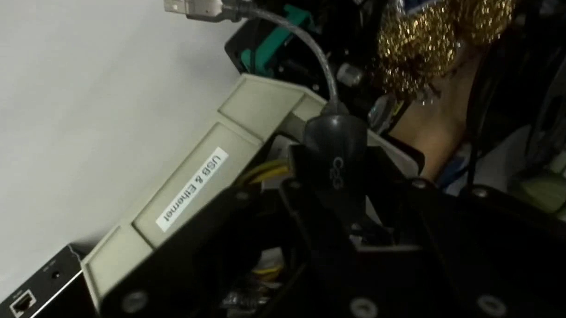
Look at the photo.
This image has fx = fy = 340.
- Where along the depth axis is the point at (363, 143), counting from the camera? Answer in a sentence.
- The depth of the point at (363, 143) is 15.1 cm.
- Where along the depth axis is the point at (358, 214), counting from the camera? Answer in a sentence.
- The depth of the point at (358, 214) is 15.1 cm.
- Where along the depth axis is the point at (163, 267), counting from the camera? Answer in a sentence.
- The depth of the point at (163, 267) is 8.5 cm.
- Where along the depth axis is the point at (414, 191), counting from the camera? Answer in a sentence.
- The depth of the point at (414, 191) is 11.2 cm.
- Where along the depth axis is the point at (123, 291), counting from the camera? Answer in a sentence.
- The depth of the point at (123, 291) is 7.8 cm.
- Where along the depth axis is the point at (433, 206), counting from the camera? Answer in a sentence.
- The depth of the point at (433, 206) is 10.2 cm.
